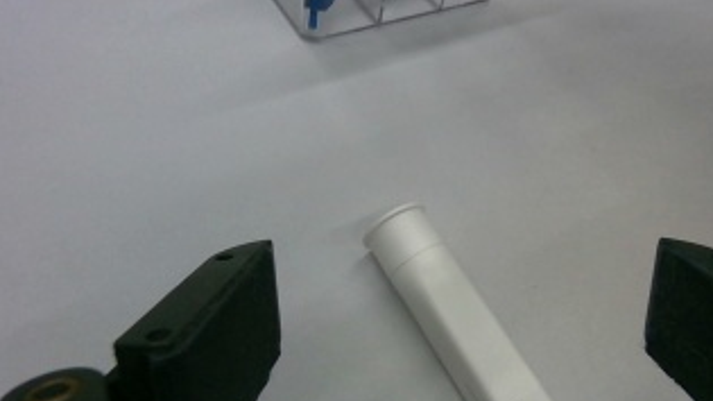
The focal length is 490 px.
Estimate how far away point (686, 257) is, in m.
0.085
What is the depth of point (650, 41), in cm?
31.8
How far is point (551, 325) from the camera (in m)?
0.193
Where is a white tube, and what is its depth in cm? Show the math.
Pixel: (496, 384)
Endpoints: (432, 346), (487, 309)
Size in the image = sqrt((487 - 432)^2 + (346 - 309)^2) = 66 px
True size ≈ 2.2 cm
Distance = focal length * true size / size in the image = 490 * 2.2 / 66 = 16.3 cm
